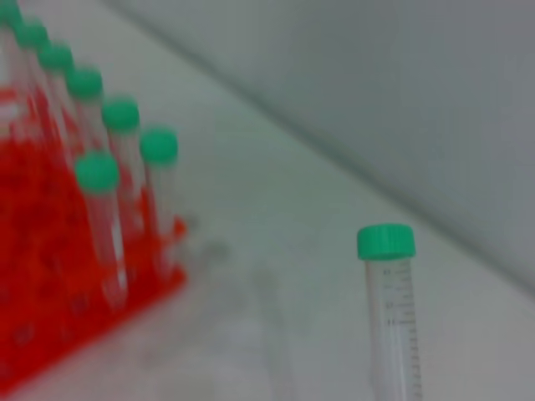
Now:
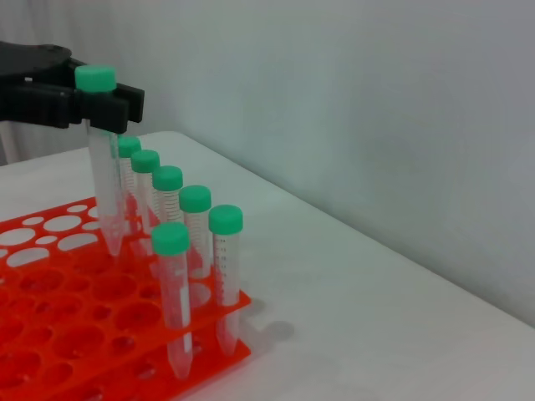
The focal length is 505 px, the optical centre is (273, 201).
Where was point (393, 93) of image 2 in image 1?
out of view
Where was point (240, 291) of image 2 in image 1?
[175, 217]
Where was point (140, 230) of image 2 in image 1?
[55, 142]
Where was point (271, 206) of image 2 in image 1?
[202, 106]
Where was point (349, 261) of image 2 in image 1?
[285, 169]
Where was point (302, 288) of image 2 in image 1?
[238, 201]
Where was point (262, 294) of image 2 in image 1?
[197, 209]
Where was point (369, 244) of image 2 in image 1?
[305, 150]
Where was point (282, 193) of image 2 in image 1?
[214, 89]
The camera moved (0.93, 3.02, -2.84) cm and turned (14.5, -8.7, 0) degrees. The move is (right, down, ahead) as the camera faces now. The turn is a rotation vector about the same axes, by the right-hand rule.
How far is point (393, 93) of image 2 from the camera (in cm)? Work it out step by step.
In image 1: out of view, so can't triangulate
Depth by eye ≈ 45.5 cm
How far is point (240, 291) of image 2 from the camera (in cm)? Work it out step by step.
In image 1: (175, 217)
Lens distortion: small
With the camera's turn undone = (175, 217) rotated by (-14.5, 8.7, 0) degrees = (251, 348)
Shift in y = 348 - 291 = 57 px
Pixels from centre = 348 - 201 = 147 px
Depth = (focal length · move down - pixels from centre · move ahead) / shift = (505 · 3.02 - 147 · (-2.84)) / 57 = (1525.1 - (-417.48)) / 57 = 1942.58 / 57 = 34.1 cm
